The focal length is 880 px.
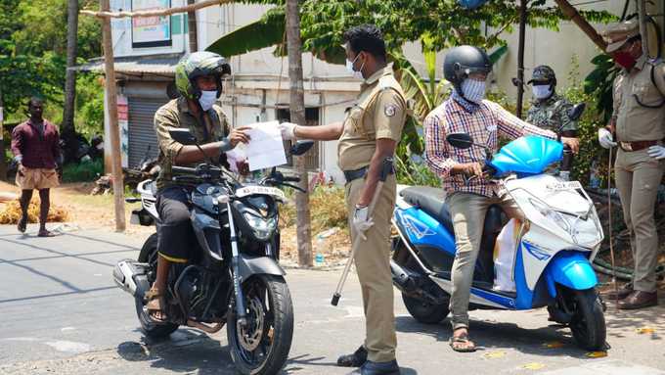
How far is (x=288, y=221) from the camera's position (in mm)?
13477

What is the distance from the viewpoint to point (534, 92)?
817 centimetres

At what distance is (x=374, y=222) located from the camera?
5078 millimetres

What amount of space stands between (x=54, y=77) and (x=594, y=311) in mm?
23783

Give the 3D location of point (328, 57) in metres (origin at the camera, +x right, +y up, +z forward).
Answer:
(-0.06, 1.85, 12.52)

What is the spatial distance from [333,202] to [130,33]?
13.1m

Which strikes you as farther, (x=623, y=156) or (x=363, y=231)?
(x=623, y=156)

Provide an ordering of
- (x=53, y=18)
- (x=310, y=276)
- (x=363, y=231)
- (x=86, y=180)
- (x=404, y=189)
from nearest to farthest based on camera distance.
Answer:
(x=363, y=231) → (x=404, y=189) → (x=310, y=276) → (x=86, y=180) → (x=53, y=18)

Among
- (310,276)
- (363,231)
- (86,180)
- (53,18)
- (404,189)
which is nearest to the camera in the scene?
(363,231)

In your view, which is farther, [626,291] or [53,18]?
[53,18]

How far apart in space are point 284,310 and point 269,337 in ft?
0.85

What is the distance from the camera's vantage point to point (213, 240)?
5449 mm

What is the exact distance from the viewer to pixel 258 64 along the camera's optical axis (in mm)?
19188

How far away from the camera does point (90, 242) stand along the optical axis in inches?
482

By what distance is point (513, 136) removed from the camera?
20.6ft

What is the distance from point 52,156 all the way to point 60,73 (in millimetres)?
14499

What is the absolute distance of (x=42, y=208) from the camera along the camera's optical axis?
12938mm

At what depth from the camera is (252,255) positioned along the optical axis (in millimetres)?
5336

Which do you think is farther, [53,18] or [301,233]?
[53,18]

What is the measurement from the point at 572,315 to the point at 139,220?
3.11 metres

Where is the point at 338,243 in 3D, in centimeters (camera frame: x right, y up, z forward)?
(8, -73, 1155)

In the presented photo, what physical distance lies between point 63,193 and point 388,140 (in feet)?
57.9

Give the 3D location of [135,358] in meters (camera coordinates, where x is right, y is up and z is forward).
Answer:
(-1.32, -1.14, 5.87)
